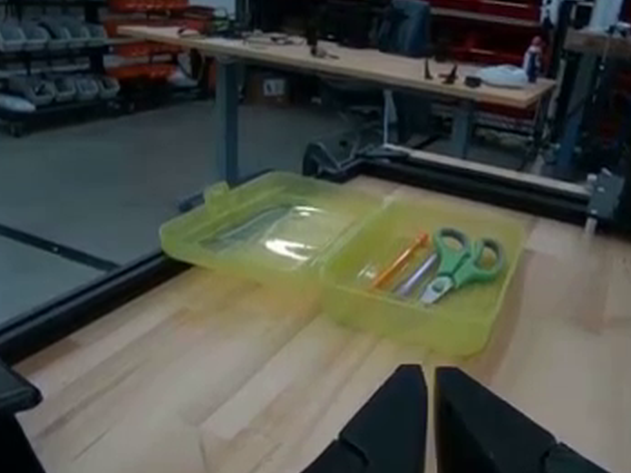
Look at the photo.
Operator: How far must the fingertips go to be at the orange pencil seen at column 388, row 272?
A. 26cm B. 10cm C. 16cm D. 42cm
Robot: D
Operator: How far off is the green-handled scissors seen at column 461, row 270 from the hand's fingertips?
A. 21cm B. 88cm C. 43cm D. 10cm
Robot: C
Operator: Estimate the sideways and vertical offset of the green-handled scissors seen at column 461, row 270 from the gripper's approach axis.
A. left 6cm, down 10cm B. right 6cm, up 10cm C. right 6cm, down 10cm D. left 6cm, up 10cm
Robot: C
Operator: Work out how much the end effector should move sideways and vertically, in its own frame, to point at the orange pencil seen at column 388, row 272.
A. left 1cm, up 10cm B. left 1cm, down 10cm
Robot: B
